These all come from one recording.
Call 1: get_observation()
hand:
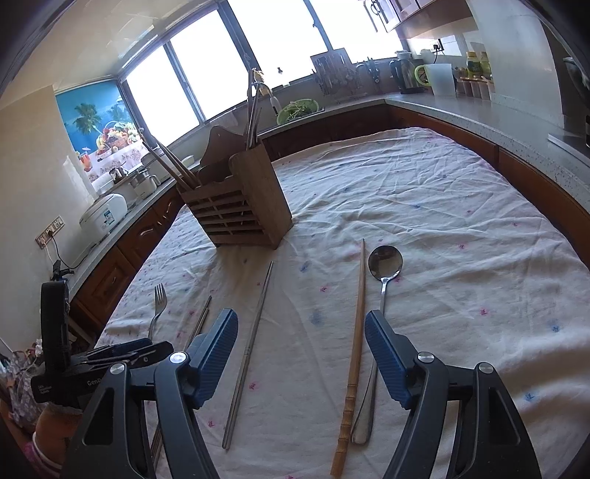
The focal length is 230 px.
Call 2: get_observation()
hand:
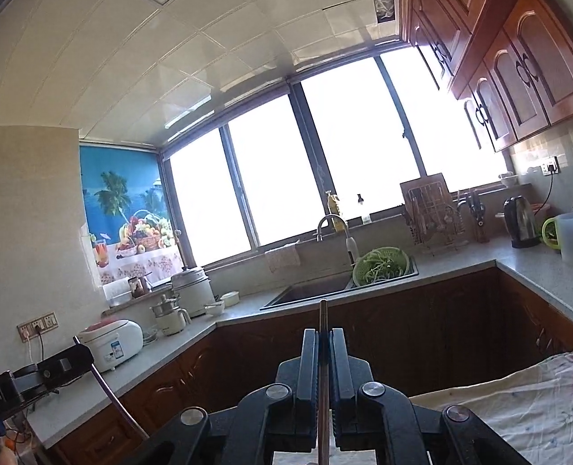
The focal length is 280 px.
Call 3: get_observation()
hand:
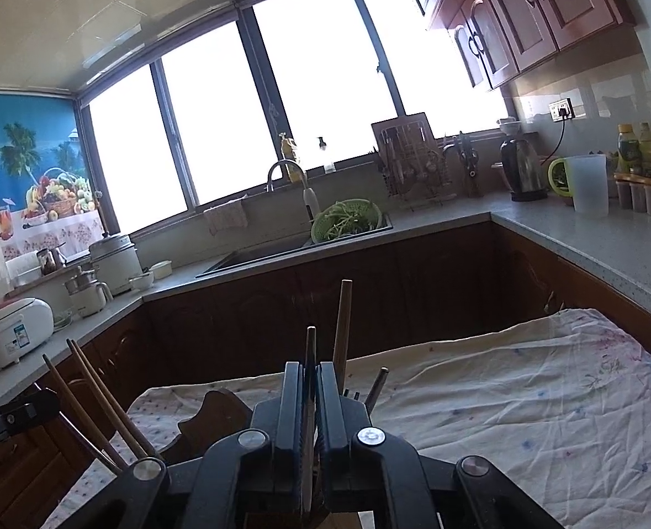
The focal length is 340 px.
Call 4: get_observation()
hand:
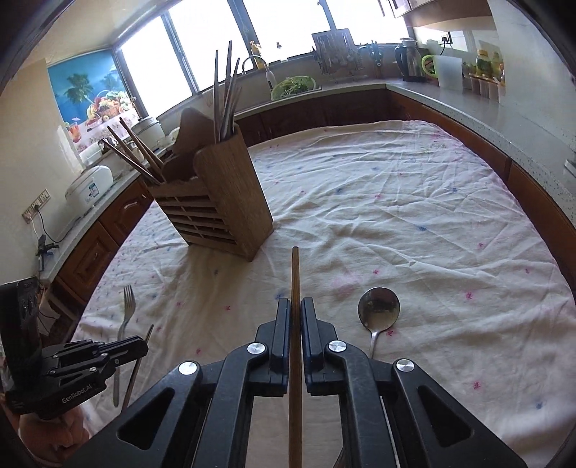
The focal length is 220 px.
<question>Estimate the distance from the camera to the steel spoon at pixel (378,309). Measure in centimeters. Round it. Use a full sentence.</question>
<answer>Along the camera's viewing axis, the steel spoon at pixel (378,309) is 16cm out.</answer>
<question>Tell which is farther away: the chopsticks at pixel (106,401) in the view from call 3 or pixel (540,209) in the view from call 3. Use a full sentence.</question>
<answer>Of the chopsticks at pixel (106,401) in the view from call 3 and pixel (540,209) in the view from call 3, the one farther from the camera is pixel (540,209) in the view from call 3.</answer>
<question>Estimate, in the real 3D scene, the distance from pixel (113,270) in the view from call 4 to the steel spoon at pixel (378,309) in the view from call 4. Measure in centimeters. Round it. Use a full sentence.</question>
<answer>The segment joining pixel (113,270) in the view from call 4 and the steel spoon at pixel (378,309) in the view from call 4 has a length of 51cm.</answer>
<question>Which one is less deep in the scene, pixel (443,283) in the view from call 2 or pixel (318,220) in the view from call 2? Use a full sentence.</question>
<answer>The nearer to the camera, of pixel (443,283) in the view from call 2 and pixel (318,220) in the view from call 2, is pixel (443,283) in the view from call 2.</answer>
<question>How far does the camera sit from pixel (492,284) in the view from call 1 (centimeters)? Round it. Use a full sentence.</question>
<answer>The distance from the camera to pixel (492,284) in the view from call 1 is 15cm.</answer>
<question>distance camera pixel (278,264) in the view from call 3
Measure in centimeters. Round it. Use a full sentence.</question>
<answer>Measured from the camera, pixel (278,264) in the view from call 3 is 123cm away.</answer>
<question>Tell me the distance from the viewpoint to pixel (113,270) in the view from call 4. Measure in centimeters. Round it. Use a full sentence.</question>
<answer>Seen from the camera, pixel (113,270) in the view from call 4 lies at a depth of 37cm.</answer>
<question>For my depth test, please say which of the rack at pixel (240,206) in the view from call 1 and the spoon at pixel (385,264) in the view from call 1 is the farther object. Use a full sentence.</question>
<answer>Between the rack at pixel (240,206) in the view from call 1 and the spoon at pixel (385,264) in the view from call 1, the greater distance from the camera belongs to the rack.</answer>
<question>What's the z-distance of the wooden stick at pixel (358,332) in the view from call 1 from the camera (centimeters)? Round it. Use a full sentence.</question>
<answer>The wooden stick at pixel (358,332) in the view from call 1 has a depth from the camera of 18cm.</answer>
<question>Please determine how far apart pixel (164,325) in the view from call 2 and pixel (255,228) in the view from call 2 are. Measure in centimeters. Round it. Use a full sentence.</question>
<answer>The distance from pixel (164,325) in the view from call 2 to pixel (255,228) in the view from call 2 is 106cm.</answer>
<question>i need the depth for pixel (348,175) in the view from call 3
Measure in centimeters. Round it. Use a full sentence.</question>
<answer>Measured from the camera, pixel (348,175) in the view from call 3 is 167cm away.</answer>
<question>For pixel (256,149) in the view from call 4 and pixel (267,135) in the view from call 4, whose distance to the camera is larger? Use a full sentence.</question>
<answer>Of pixel (256,149) in the view from call 4 and pixel (267,135) in the view from call 4, the one sitting further away is pixel (267,135) in the view from call 4.</answer>
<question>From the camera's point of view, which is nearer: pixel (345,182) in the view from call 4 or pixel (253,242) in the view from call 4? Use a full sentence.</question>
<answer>Of pixel (345,182) in the view from call 4 and pixel (253,242) in the view from call 4, nearest the camera position is pixel (253,242) in the view from call 4.</answer>
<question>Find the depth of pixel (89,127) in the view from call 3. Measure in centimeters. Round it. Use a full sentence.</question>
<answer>The depth of pixel (89,127) in the view from call 3 is 189cm.</answer>
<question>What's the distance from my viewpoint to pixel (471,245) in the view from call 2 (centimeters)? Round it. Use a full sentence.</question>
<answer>Pixel (471,245) in the view from call 2 has a depth from the camera of 126cm.</answer>
